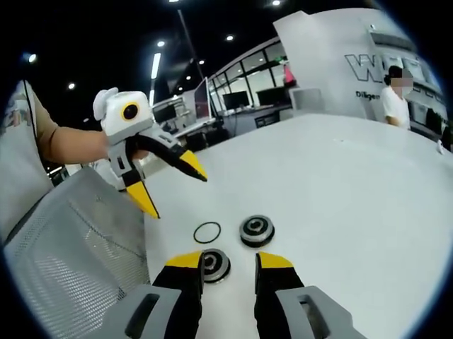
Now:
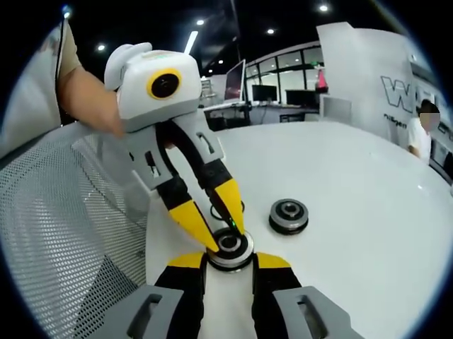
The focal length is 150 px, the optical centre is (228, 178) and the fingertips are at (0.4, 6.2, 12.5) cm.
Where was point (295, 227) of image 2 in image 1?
[263, 238]
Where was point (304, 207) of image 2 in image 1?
[268, 220]
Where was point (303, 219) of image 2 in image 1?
[268, 230]
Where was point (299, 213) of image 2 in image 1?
[263, 227]
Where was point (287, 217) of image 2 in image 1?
[253, 233]
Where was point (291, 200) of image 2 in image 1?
[257, 216]
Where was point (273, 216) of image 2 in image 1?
[242, 234]
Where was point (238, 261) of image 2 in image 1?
[218, 274]
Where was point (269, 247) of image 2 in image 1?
[244, 259]
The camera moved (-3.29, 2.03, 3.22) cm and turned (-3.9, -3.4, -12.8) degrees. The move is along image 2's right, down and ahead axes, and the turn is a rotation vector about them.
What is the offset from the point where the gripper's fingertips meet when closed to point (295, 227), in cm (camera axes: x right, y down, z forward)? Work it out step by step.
Same point in image 1: (263, 238)
Lens distortion: too large to triangulate
Estimated depth ≈ 13.1 cm
Right of the camera ≈ 6.6 cm
Down from the camera ≈ 4.7 cm
From the fingertips = (right, down, depth) - fingertips = (6.6, 4.7, 13.1) - (0.4, 6.2, 12.5) = (6.2, -1.5, 0.6) cm
Would the fingertips close on that exact spot? no
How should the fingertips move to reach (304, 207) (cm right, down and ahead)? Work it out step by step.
Same point in image 1: (268, 220)
Lens distortion: too large to triangulate
Estimated depth ≈ 14.7 cm
Right of the camera ≈ 8.4 cm
Down from the camera ≈ 3.1 cm
From the fingertips = (right, down, depth) - fingertips = (8.4, 3.1, 14.7) - (0.4, 6.2, 12.5) = (8.0, -3.1, 2.2) cm
Would the fingertips close on that exact spot? no
